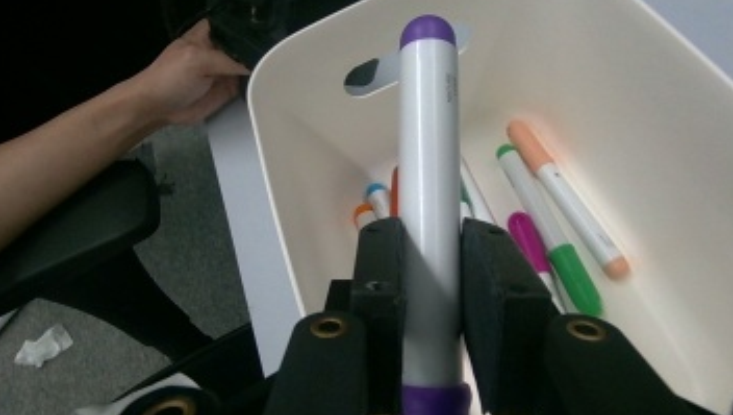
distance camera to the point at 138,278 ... 18.7 in
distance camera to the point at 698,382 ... 9.4 in
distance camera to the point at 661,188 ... 9.3 in
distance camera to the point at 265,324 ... 13.1 in
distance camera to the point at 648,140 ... 9.0 in
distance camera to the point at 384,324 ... 2.9 in
